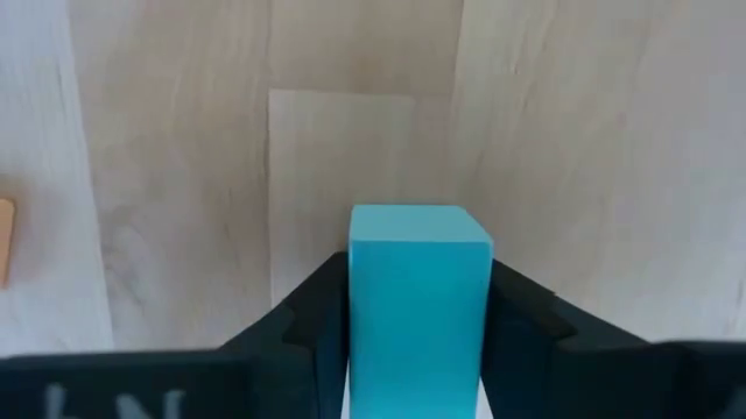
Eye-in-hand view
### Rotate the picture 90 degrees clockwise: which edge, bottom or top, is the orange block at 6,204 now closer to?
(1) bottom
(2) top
2

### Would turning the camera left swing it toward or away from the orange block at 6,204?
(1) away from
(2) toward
2

